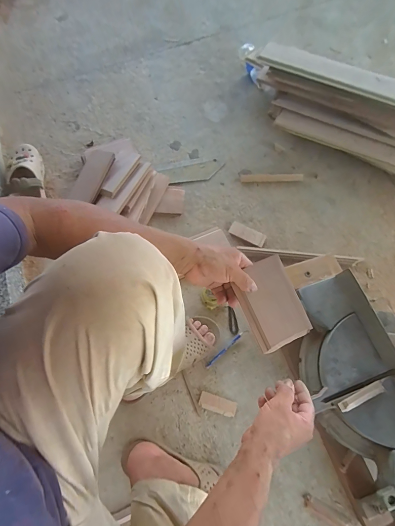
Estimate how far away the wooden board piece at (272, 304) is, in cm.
49.6
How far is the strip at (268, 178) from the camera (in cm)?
87.9
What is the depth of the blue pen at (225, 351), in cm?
69.6
